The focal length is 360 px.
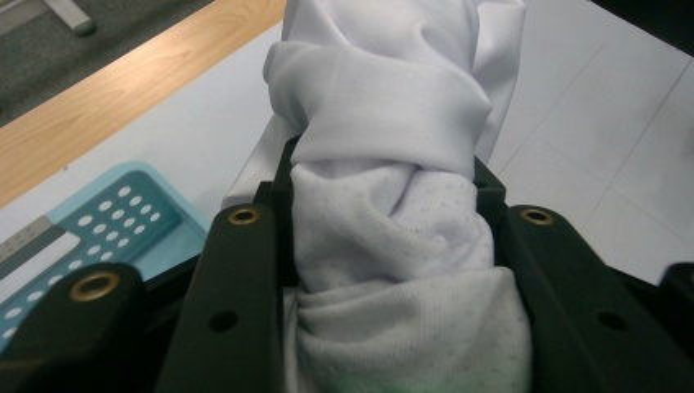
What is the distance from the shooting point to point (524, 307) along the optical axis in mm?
66

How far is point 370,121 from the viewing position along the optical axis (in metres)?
0.077

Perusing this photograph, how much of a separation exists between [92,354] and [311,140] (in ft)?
0.180

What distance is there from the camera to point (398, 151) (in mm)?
74

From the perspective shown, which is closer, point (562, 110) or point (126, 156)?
point (126, 156)

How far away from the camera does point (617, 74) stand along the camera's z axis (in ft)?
1.384

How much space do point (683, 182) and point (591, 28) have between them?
0.218 m

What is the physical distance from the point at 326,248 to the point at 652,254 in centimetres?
39.6

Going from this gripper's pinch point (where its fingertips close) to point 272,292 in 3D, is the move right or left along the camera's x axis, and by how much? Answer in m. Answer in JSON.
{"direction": "left", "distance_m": 0.017}

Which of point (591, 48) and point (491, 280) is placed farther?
point (591, 48)

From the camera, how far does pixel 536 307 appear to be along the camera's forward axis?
0.063 m

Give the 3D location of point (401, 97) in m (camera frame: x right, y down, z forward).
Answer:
(0.012, -0.022, 0.077)

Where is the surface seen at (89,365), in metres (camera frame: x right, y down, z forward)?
(-0.036, 0.023, 0.049)

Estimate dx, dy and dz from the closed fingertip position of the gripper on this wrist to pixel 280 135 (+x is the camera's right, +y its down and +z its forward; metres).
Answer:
(-0.026, -0.015, 0.008)

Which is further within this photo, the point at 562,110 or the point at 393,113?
the point at 562,110

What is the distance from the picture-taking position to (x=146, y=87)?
0.379 m

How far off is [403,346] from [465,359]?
0.011 meters

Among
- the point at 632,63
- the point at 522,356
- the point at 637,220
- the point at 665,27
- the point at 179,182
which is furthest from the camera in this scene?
the point at 665,27

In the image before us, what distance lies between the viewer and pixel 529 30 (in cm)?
44.1

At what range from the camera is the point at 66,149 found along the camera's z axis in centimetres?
34.0

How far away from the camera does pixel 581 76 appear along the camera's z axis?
1.367 feet

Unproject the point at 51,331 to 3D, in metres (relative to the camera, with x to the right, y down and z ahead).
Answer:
(-0.043, 0.019, 0.051)

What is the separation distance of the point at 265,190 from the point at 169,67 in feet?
1.242

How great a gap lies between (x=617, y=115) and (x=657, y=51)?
0.416ft

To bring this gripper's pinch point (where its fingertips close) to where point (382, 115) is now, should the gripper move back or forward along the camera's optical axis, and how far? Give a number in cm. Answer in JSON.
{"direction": "back", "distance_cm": 3.1}

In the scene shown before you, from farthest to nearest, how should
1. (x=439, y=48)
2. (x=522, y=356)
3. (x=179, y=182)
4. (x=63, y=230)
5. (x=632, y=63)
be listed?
1. (x=632, y=63)
2. (x=179, y=182)
3. (x=63, y=230)
4. (x=439, y=48)
5. (x=522, y=356)

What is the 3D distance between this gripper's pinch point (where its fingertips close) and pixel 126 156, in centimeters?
30.8
